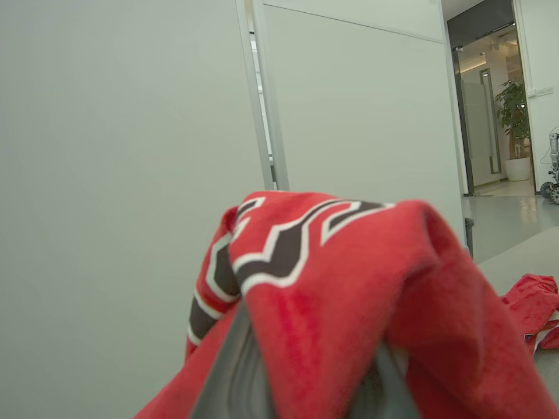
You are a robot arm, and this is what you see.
1. Camera distance of the surface at <245, 22>?
32.0 inches
2. Check: the surface at <490, 110> nearer than 79 inches to camera? True or false?
false
3. Looking at this photo, what's the depth of the surface at <133, 352>?
27.7 inches
4. What distance separates the surface at <36, 79> from the camera?
23.4 inches
5. camera to the surface at <38, 343> distance pls
24.1 inches
6. How far away from the viewer does the surface at <556, 155> sit?
113.6 inches
7. What is the distance between the camera and the surface at <218, 57>?
30.7 inches
